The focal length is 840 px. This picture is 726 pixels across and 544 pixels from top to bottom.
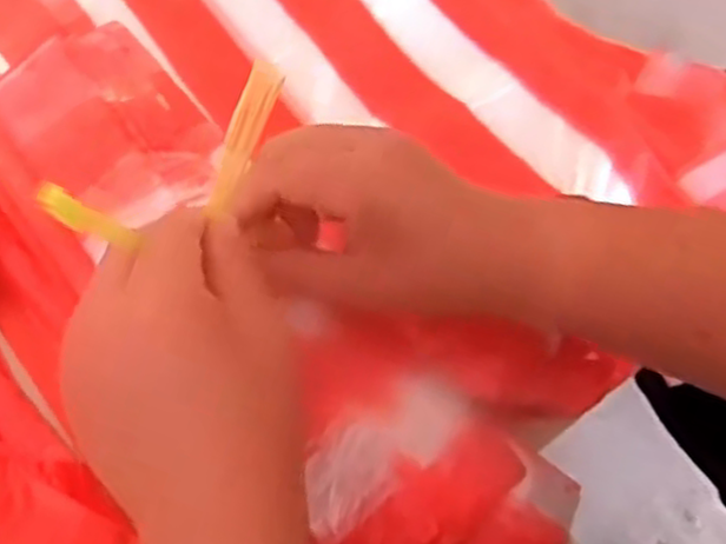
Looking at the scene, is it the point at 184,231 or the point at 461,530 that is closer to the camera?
the point at 184,231

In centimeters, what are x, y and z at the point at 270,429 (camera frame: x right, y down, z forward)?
(-3.3, 5.5, 29.2)

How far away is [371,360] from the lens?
41.1cm

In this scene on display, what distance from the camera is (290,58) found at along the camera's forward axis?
49.2 cm

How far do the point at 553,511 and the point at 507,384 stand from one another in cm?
6.1

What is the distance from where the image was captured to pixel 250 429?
0.943 ft

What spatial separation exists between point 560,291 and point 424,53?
19.0 cm

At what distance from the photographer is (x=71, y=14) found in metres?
0.453

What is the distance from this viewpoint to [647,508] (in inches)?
36.95

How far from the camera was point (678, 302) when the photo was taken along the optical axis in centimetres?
40.5

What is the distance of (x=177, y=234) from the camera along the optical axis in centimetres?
30.9

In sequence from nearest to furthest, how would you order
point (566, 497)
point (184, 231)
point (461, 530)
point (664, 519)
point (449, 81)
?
point (184, 231)
point (461, 530)
point (566, 497)
point (449, 81)
point (664, 519)

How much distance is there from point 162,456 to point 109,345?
4.2cm

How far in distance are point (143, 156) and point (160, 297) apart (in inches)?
5.11

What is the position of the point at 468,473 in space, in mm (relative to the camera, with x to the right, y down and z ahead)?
(42, 88, 385)

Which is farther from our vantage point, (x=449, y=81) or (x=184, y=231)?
(x=449, y=81)

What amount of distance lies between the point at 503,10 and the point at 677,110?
117 mm

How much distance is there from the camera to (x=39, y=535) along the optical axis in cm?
36.4

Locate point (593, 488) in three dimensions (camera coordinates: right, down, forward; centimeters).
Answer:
(22.5, 22.1, 93.7)

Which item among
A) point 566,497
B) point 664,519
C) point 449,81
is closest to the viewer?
point 566,497

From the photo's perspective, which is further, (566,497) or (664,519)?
(664,519)

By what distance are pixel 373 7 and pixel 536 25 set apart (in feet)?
0.337

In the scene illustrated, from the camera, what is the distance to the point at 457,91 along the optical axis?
0.513 metres
